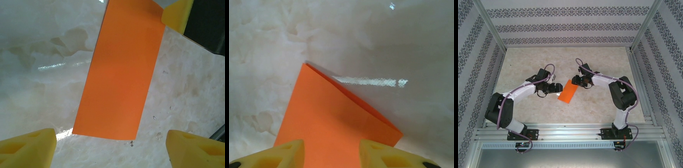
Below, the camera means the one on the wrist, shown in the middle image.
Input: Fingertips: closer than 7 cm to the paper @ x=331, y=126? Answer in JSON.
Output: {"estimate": true}
